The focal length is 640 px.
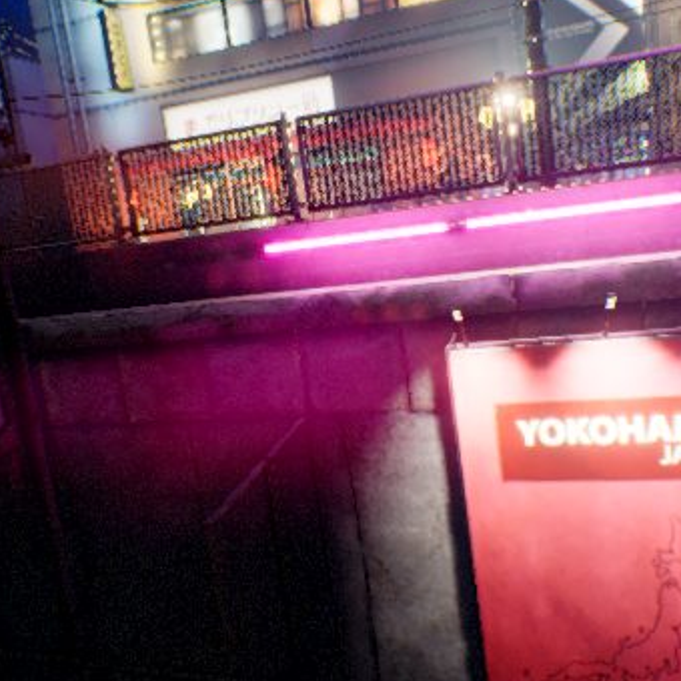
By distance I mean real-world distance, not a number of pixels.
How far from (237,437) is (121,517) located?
2.16 m

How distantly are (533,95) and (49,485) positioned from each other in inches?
267

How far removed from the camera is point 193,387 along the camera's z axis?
7.84 meters

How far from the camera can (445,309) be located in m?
6.65

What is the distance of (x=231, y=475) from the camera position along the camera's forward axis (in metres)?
8.02

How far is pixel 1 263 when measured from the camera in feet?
21.3

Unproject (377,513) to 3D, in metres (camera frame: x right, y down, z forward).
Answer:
(0.42, 1.99, 7.62)

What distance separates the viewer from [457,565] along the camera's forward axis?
7519 millimetres

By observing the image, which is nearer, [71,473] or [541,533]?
[541,533]

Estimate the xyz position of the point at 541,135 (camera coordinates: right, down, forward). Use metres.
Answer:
(2.22, -2.29, 6.98)

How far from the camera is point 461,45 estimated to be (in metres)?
18.5

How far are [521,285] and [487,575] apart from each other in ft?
9.73

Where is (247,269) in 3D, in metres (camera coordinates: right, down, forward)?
(-1.13, -0.88, 7.68)

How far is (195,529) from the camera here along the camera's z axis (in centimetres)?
836

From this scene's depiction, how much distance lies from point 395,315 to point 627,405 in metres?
2.38

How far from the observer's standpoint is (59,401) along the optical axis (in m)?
8.40

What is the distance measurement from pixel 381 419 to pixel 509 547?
1853 mm

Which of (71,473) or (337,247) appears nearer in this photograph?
(337,247)

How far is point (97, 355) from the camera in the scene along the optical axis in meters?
8.09

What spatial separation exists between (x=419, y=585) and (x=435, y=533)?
0.72 meters

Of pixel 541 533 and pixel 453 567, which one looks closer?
pixel 541 533

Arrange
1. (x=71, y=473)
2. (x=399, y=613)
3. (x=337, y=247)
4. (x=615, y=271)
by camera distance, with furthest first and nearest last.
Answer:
(x=71, y=473) → (x=399, y=613) → (x=337, y=247) → (x=615, y=271)

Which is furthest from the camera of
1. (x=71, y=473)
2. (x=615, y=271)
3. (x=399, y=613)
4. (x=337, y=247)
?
(x=71, y=473)
